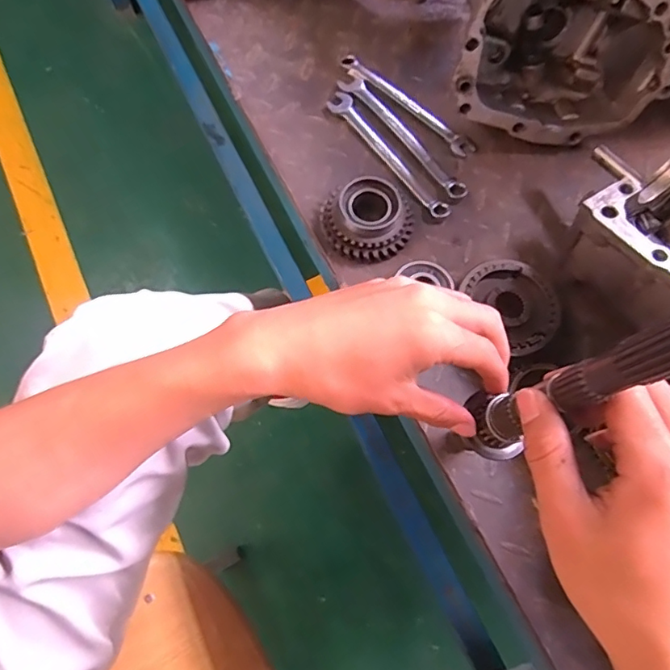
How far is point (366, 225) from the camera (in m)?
0.418
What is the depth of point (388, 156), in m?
0.463
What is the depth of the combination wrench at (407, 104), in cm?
48.1
